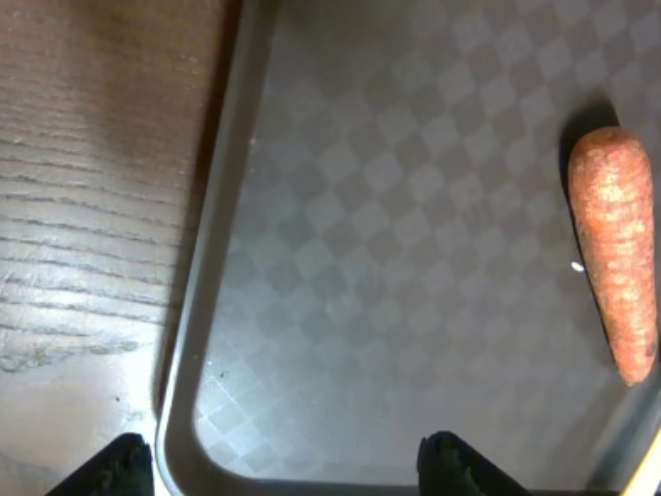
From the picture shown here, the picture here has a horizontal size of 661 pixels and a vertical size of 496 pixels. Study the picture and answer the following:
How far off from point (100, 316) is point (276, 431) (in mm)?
85

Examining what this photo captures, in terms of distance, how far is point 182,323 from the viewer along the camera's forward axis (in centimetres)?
18.6

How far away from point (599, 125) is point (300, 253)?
12.7 cm

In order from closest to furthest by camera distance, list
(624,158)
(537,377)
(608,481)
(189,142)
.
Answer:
(189,142) < (624,158) < (537,377) < (608,481)

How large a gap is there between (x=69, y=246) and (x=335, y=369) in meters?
0.110

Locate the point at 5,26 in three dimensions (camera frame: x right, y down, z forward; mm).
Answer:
(-93, -63, 149)

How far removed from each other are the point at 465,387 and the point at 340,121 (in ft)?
0.424

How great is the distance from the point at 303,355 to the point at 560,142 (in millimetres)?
128

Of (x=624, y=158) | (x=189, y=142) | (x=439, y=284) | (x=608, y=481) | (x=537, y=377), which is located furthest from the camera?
(x=608, y=481)

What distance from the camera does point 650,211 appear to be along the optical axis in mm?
210

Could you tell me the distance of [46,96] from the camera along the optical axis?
158mm

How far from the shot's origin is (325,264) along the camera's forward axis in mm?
203

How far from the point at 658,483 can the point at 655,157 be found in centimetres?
16.5

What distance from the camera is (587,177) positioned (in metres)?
0.203

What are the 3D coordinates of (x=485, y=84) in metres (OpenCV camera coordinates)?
(0.054, -0.058, 0.201)

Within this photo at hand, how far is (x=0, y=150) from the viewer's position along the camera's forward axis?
0.158 metres

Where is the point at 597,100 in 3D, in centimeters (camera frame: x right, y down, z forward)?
(10.0, -5.6, 21.7)

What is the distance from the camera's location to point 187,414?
0.203m

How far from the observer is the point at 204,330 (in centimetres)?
19.5

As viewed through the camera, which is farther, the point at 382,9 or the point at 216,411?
the point at 216,411

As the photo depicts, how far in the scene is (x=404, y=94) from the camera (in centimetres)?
19.2

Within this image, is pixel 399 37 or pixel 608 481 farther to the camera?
pixel 608 481

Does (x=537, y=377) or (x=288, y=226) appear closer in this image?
(x=288, y=226)
